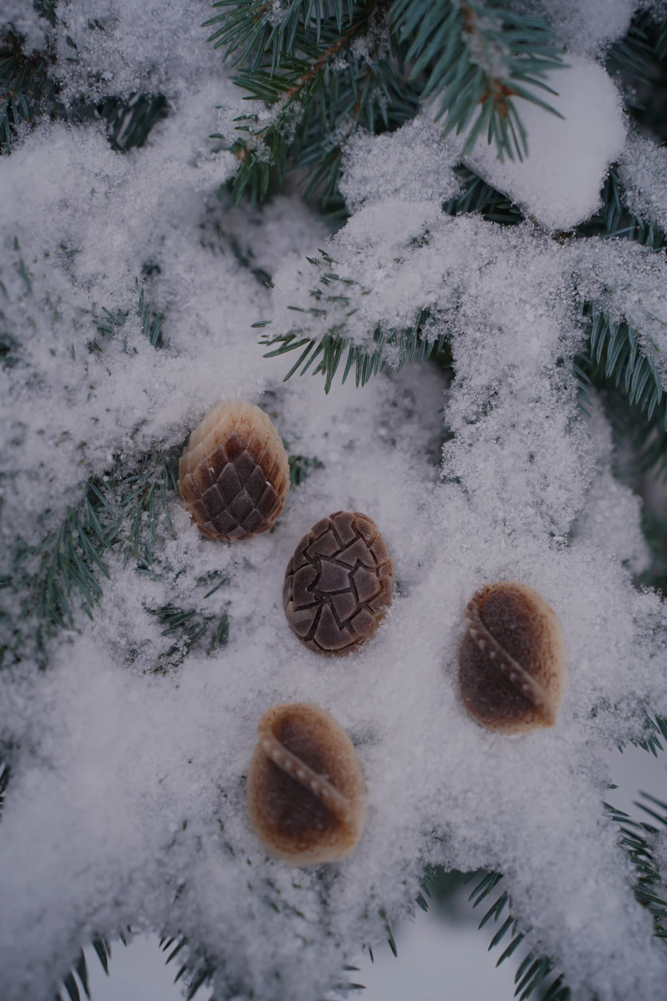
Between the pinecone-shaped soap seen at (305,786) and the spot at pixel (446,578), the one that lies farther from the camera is the spot at pixel (446,578).
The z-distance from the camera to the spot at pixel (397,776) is 0.215 m.
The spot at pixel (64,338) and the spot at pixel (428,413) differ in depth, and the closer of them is the spot at pixel (64,338).
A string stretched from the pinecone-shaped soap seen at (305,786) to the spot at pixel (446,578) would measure 0.078 m.
